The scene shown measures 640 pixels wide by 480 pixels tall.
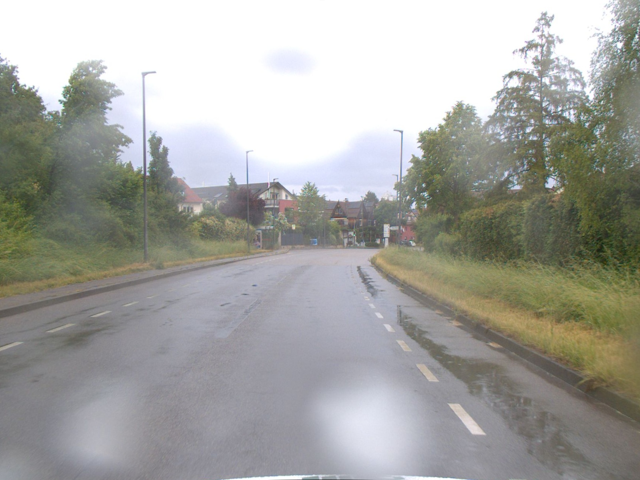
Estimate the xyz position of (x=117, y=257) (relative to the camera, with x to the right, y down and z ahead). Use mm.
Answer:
(-7872, 649, 25101)

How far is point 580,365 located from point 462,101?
48261 millimetres

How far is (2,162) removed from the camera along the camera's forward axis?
24674 mm

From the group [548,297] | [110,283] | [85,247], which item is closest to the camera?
[548,297]

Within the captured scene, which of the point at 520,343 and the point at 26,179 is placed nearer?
the point at 520,343

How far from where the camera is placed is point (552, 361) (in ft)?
25.7

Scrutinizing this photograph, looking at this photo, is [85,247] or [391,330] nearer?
[391,330]

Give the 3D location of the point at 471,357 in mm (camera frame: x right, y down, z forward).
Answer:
(2012, 1486, 8623)

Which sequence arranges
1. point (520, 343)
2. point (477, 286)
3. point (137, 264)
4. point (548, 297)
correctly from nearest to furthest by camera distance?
point (520, 343)
point (548, 297)
point (477, 286)
point (137, 264)

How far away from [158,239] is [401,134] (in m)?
16.9

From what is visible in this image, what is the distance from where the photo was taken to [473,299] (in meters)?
13.7

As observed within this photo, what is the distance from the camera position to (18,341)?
9.41m

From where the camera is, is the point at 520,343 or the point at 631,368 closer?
the point at 631,368

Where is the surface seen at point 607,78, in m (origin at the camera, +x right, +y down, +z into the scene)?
(6.65, -3.56, 14.92)

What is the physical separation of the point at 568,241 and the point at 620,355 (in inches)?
566

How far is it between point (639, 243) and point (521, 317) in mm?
7061

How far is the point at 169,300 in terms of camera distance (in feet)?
49.8

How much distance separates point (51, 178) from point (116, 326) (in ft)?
56.6

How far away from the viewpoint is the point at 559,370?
24.9 feet

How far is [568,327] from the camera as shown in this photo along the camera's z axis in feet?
30.4

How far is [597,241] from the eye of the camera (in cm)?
1812

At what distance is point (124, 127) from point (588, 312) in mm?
22002

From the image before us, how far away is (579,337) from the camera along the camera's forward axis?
817 cm
